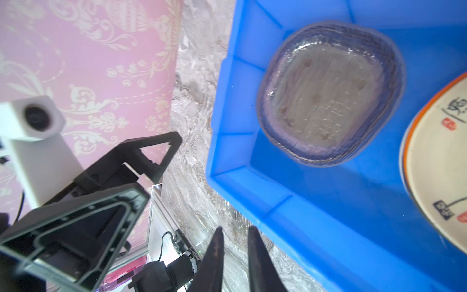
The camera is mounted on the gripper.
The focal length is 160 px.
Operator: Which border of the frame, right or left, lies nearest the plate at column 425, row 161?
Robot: right
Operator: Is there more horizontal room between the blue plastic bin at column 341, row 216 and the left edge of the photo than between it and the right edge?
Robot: yes
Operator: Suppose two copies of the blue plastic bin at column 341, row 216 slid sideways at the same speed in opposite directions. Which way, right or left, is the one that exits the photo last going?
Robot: left
